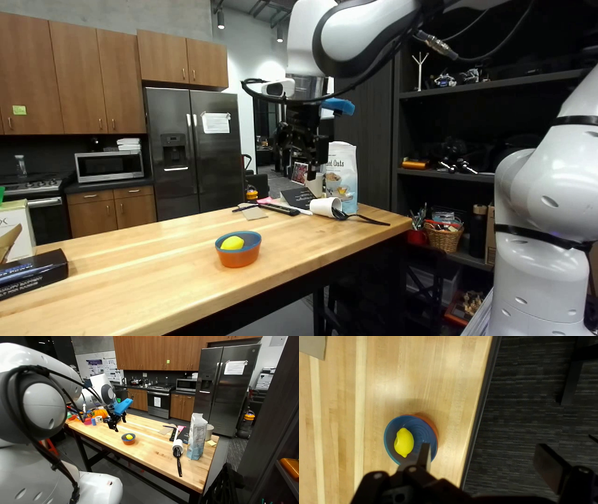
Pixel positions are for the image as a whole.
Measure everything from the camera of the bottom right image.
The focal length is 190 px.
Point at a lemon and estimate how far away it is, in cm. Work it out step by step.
Pixel: (404, 442)
Edges: (400, 455), (408, 430)
Span in the image = √((408 - 400)² + (455 - 430)²) = 26 px
Physical span ≈ 5.6 cm
Depth = focal length · physical span / span in the image = 190 · 5.6 / 26 = 40.9 cm
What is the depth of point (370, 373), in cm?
43.4
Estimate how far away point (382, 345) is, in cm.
40.8
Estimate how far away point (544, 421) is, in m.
1.323
